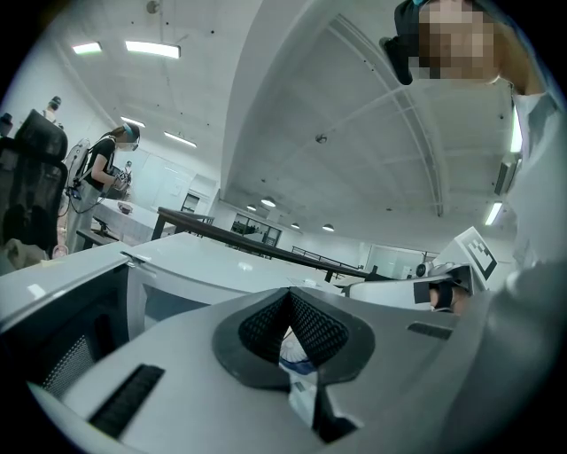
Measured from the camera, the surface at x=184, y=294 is 12.8 cm away.
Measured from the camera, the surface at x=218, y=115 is 258.9 cm away.
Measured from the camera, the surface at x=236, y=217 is 590.1 cm away.
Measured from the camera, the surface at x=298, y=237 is 671.5 cm away.
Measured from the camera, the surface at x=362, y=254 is 606.6 cm away.
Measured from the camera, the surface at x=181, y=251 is 19.3 cm away.
